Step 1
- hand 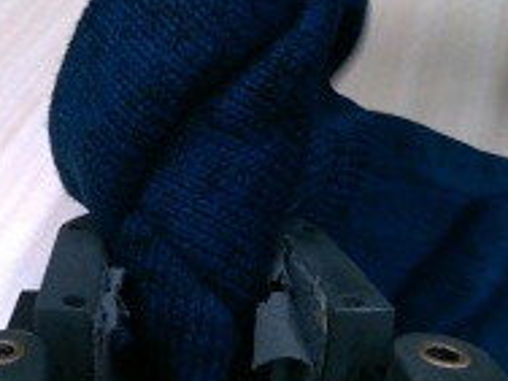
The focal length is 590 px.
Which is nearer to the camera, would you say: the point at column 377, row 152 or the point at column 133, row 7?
point at column 133, row 7

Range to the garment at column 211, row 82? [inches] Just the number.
3.6

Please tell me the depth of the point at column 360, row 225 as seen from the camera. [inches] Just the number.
8.8

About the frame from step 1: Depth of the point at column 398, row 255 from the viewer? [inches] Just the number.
8.5

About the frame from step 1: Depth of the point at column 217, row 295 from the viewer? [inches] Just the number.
3.7

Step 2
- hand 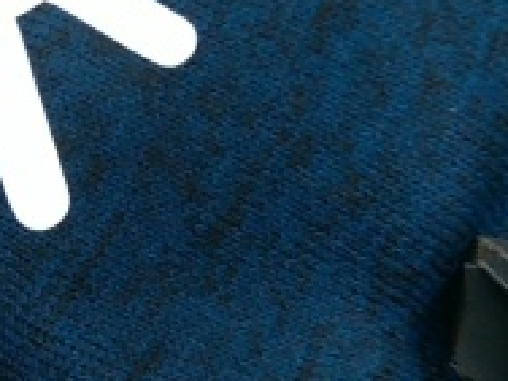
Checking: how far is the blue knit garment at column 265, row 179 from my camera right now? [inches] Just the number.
4.3

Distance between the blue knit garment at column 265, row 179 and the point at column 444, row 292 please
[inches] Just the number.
1.4

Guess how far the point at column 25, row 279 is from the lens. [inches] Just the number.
3.6

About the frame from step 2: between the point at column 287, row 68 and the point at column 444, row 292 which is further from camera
point at column 287, row 68

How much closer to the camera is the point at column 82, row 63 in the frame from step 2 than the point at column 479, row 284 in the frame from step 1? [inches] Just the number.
3.5

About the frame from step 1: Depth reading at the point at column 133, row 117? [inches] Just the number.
3.5

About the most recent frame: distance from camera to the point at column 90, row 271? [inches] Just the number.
3.7

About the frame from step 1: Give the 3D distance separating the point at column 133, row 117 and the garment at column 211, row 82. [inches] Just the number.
0.5

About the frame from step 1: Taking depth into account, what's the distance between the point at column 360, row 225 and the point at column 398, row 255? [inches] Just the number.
0.7

